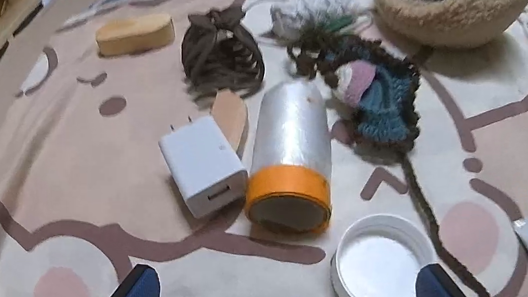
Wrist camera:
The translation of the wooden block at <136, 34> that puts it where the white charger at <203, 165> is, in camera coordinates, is 4.0 inches right, 5.2 inches down and 3.9 inches back.
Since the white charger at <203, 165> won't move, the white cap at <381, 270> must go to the left in the image to meet it.
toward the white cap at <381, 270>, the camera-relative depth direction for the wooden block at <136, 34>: closer
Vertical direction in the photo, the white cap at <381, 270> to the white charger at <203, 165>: up.
